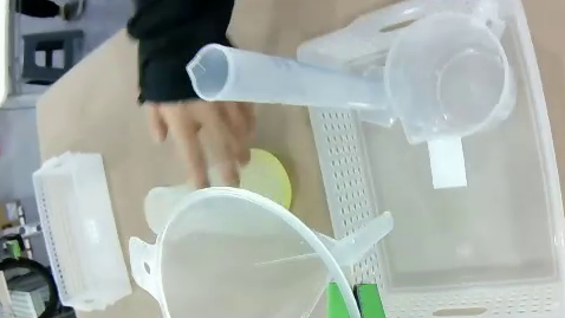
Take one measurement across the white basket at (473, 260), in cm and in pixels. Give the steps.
True size ≈ 21.6 cm
Opposite edges: (327, 193), (553, 146)
Size in the image = sqrt((553 - 327)^2 + (193 - 146)^2) = 231 px
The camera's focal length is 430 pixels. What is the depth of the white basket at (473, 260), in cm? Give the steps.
Distance from the camera = focal length * true size / size in the image = 430 * 21.6 / 231 = 40.2 cm
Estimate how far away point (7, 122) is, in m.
2.776
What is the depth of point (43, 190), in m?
0.746
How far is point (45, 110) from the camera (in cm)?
81.3
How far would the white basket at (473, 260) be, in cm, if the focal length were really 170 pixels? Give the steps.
Distance from the camera = focal length * true size / size in the image = 170 * 21.6 / 231 = 15.9 cm
